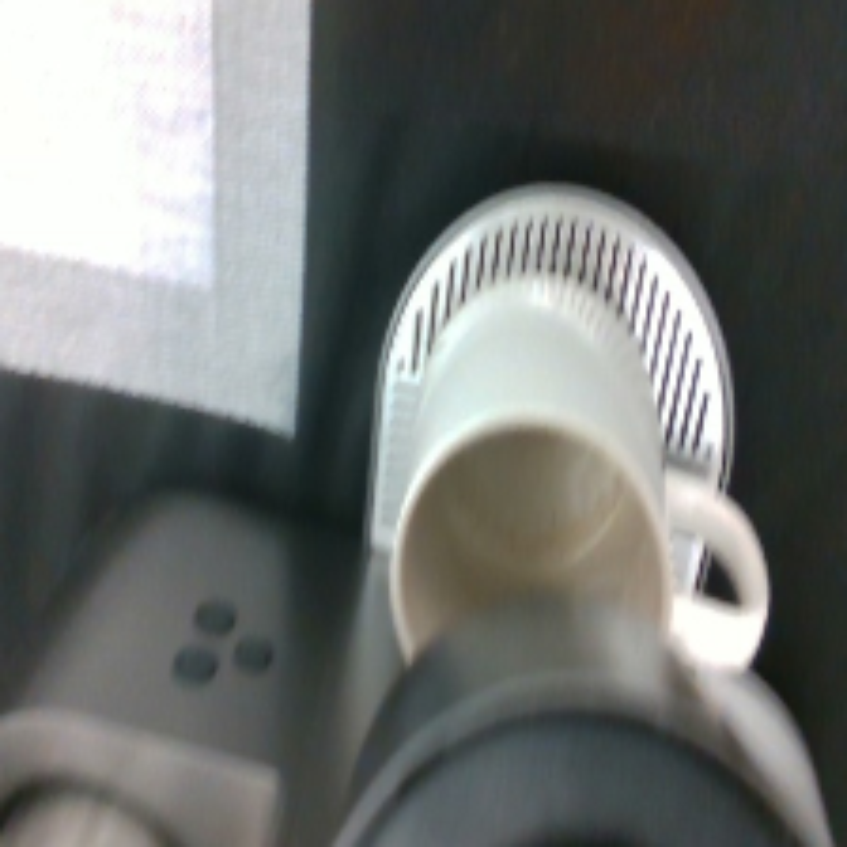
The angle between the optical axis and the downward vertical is 27°.
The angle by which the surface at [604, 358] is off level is 89°.
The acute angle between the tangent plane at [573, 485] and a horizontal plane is 12°.
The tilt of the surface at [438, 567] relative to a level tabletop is 90°.
